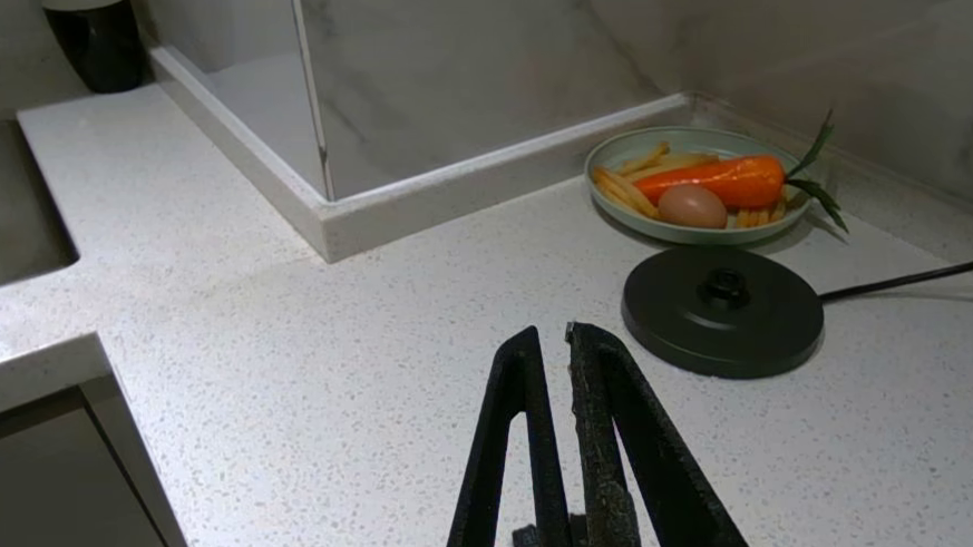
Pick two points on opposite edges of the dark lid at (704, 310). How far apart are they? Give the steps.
Actual size ≈ 13.8 cm
Edge pixels: (624, 304), (821, 320)
Size in pixels = √((821 - 624)² + (320 - 304)²) = 198 px
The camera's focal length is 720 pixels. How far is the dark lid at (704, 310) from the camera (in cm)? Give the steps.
Depth = focal length × actual size / size in pixels = 720 × 13.8 / 198 = 50.2 cm
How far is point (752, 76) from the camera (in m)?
0.696
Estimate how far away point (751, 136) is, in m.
0.704
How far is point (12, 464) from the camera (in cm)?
56.0
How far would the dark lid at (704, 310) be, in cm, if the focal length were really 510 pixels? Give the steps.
Depth = focal length × actual size / size in pixels = 510 × 13.8 / 198 = 35.5 cm
